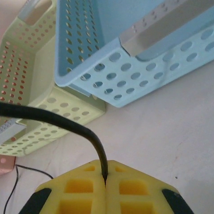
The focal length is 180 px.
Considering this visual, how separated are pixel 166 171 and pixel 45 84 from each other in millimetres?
280

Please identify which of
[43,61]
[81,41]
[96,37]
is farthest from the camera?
[43,61]

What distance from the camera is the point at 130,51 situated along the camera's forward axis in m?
0.110

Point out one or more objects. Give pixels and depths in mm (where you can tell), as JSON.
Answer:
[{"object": "pale green perforated plastic basket", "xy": [42, 138], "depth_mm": 238}, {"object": "light blue perforated plastic basket", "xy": [150, 75], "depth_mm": 151}, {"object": "single black cable", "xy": [52, 118]}]

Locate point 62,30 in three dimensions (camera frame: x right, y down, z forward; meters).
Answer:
(-0.047, -0.079, 0.181)

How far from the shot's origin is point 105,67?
131 mm

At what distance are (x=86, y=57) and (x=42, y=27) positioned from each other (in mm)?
256

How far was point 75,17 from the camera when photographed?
222 millimetres

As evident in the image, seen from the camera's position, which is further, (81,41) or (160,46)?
(81,41)

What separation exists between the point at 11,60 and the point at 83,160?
30.0 centimetres

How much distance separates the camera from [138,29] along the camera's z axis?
10.1 cm

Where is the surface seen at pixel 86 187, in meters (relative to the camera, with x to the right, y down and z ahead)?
(-0.008, 0.033, 0.073)

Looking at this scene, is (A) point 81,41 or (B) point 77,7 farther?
(B) point 77,7

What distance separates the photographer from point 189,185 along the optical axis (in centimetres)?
13.0

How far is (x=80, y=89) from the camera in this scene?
0.152 meters

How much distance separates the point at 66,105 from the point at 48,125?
49mm

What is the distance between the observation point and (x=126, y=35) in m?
0.105

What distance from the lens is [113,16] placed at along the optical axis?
269mm
